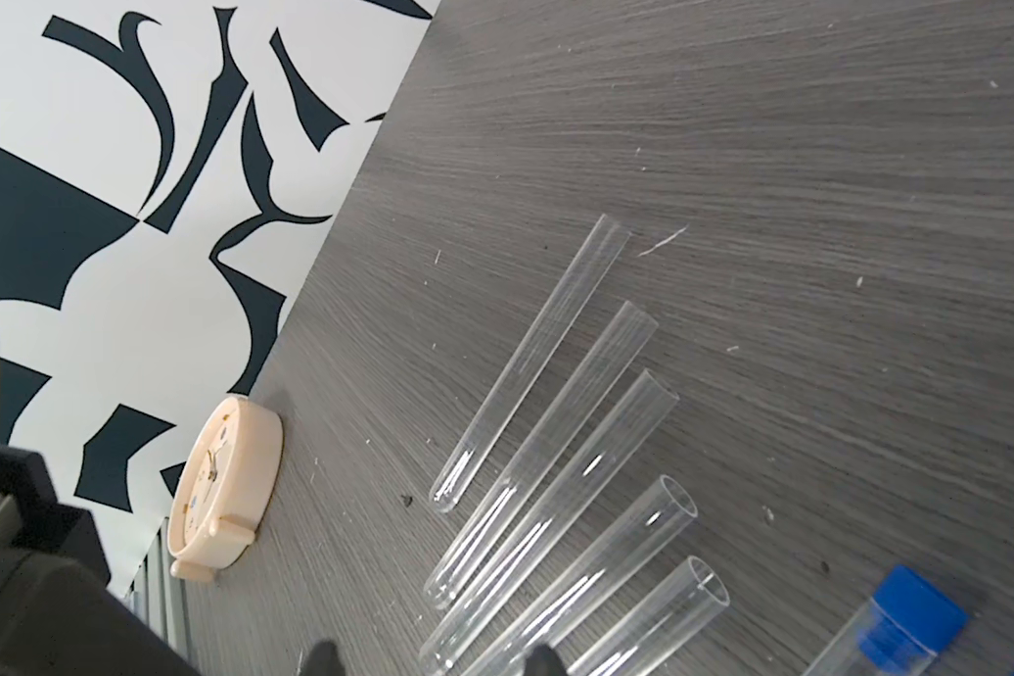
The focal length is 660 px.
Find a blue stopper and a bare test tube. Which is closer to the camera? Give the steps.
Blue stopper: pixel (920, 620), depth ≈ 14.7 cm
Bare test tube: pixel (607, 236), depth ≈ 30.3 cm
Comparison: 14.7 < 30.3
Answer: blue stopper
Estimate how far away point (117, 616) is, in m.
0.119
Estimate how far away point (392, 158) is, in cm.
60.6
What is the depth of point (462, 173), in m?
0.469
